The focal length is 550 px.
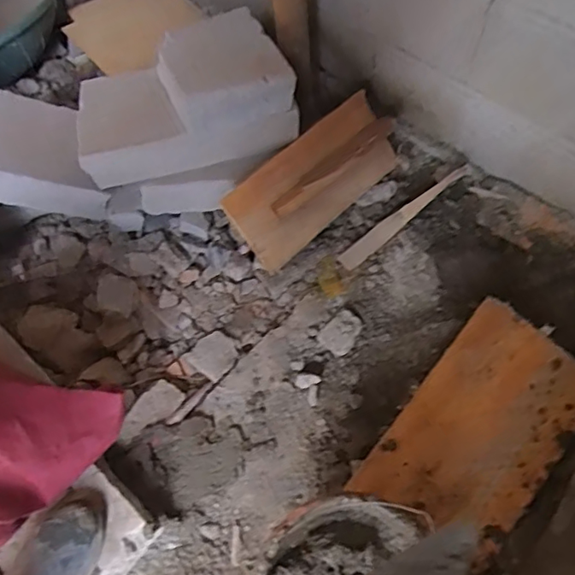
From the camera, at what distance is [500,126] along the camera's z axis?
1.046 metres

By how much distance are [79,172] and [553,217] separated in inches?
37.45

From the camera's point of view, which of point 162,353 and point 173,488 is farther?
point 162,353

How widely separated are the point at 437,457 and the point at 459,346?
7.74 inches

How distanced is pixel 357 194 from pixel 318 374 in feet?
1.238

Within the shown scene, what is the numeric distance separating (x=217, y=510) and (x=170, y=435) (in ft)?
0.509

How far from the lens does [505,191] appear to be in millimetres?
1150

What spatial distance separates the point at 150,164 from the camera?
104.9 cm

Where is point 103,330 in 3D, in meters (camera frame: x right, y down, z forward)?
(-0.383, 0.088, 1.148)

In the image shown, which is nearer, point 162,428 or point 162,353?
point 162,428

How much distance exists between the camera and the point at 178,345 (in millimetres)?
1133

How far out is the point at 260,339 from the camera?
3.606 feet

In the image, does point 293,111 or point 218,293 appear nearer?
point 293,111

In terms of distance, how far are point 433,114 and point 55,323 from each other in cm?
90.7

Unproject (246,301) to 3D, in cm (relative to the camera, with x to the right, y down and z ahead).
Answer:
(-8.6, 2.8, 115.3)

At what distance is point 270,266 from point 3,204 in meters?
0.544

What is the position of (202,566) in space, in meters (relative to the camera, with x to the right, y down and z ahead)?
(-0.144, 0.469, 0.949)

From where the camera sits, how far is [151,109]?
1.013 metres

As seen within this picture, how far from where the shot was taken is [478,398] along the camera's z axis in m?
0.969

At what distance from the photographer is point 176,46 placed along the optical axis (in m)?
0.956

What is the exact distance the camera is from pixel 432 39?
1009mm
